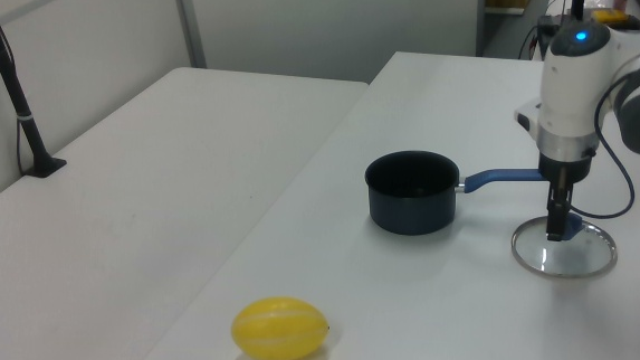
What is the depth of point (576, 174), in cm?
98.8
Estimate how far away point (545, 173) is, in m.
1.009
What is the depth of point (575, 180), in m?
0.997
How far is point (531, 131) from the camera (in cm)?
99.3
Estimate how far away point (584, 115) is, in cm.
89.6
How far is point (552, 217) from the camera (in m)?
1.015
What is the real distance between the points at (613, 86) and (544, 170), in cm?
16.9
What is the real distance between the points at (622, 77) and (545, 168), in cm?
18.1
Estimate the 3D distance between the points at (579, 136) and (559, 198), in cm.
11.9
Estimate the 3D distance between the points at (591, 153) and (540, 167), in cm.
9.3
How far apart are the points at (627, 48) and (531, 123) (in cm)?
17.3
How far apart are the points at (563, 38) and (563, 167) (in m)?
0.198
